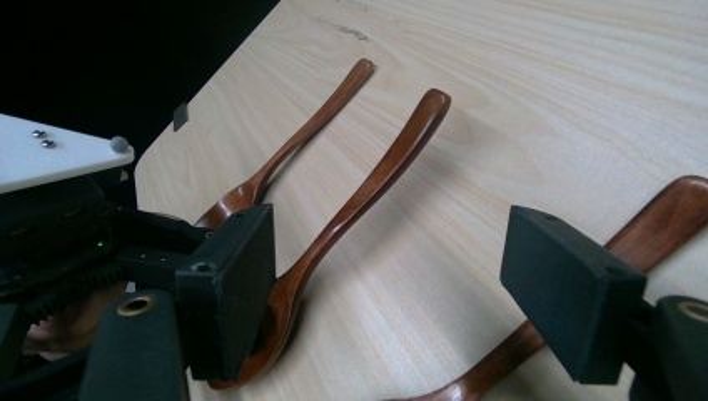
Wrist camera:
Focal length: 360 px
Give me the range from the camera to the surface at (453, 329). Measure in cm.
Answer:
approx. 14.2 centimeters
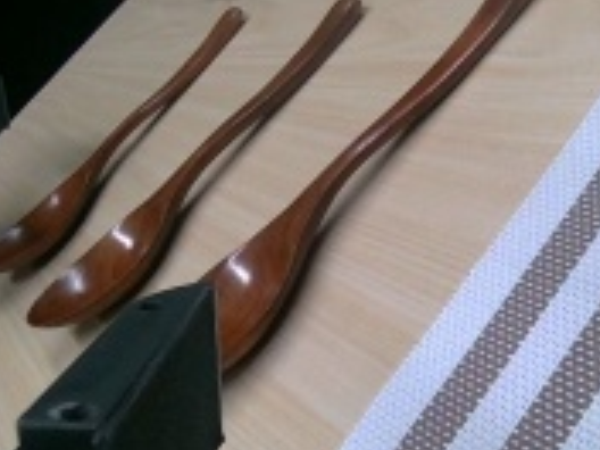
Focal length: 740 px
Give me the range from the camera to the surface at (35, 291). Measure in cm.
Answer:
approx. 34.5 centimeters
